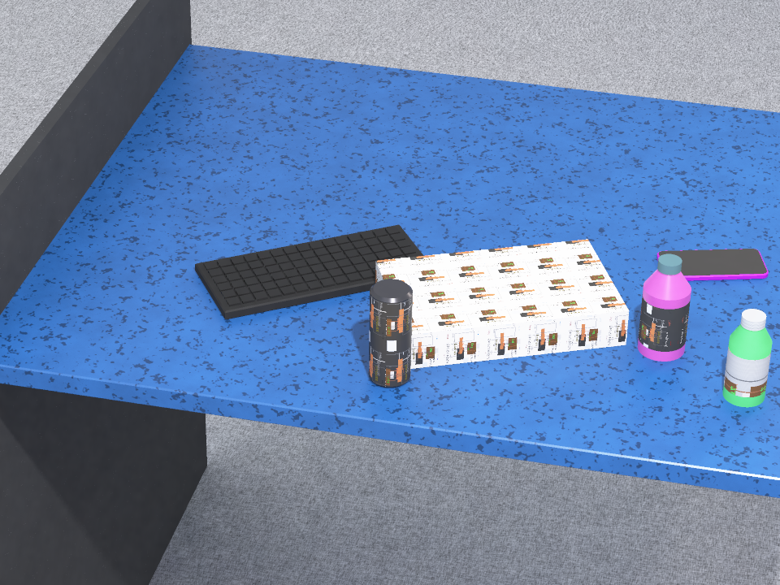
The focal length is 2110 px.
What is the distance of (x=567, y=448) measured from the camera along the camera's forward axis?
255.5cm

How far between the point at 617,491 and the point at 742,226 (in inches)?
40.05

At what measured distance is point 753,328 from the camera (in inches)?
101.64

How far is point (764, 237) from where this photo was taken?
117.32 inches

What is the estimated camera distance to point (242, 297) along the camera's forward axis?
109.96 inches

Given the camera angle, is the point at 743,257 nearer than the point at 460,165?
Yes

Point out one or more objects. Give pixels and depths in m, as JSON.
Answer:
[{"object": "can", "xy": [390, 333], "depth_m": 2.604}, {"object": "phone", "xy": [721, 264], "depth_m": 2.901}]

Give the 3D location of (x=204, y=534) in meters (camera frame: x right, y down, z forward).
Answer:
(-0.333, 0.433, 3.782)

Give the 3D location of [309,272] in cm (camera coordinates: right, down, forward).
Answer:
(-10.8, -2.7, 284.9)

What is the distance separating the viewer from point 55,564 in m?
3.144

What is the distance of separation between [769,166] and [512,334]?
662 millimetres

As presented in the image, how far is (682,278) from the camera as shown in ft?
8.768

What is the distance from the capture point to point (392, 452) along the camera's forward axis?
13.108ft

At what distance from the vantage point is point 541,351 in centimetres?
271.9

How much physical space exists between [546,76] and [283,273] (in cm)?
260.0

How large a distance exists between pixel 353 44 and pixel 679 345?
289.9 cm

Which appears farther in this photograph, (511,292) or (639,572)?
(639,572)

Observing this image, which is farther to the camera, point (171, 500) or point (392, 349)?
point (171, 500)
